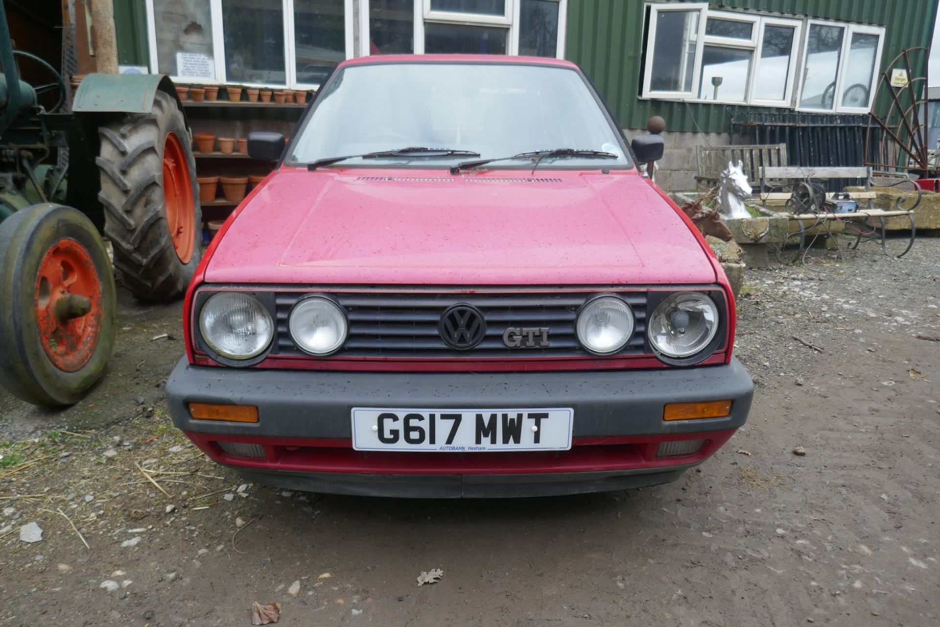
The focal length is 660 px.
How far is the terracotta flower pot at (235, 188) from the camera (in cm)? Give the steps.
Edge pixels: (218, 180), (248, 180)
Actual span ≈ 30.1 cm
Span in the image = 248 − 218 = 30 px
Distance = focal length × actual span ÷ span in the image = 660 × 30.1 ÷ 30 = 662.2 cm
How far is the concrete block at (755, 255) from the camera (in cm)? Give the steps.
Edge pixels: (742, 257), (768, 257)
Actual span ≈ 24.9 cm
Span in the image = 768 − 742 = 26 px
Distance = focal length × actual span ÷ span in the image = 660 × 24.9 ÷ 26 = 632.1 cm
